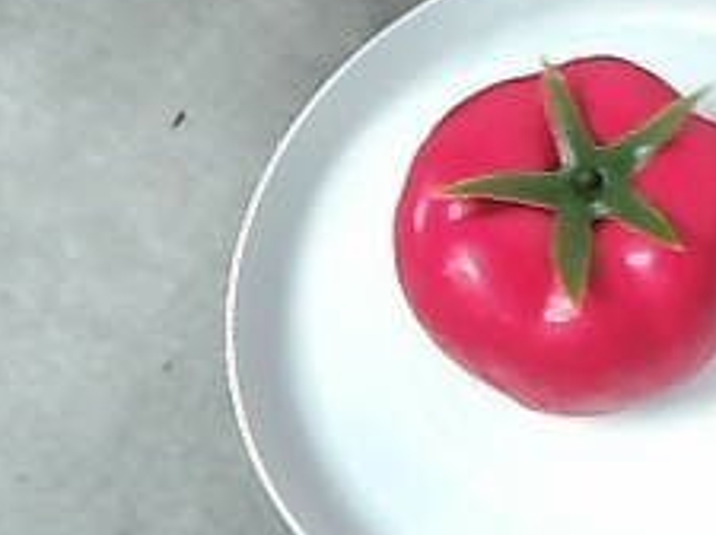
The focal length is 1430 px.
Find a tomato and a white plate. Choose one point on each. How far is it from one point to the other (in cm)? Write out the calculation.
Tomato: pixel (577, 214), depth ~ 29.5 cm
White plate: pixel (653, 533), depth ~ 32.9 cm
Gap in the image plane ~ 7.4 cm
Depth gap = 32.9 - 29.5 = 3.4 cm
Distance = sqrt(gap in the image plane**2 + depth gap**2) = sqrt(7.4**2 + 3.4**2) = 8.1 cm
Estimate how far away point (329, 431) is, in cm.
35.9
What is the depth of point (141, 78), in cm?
42.9
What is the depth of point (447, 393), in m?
0.357
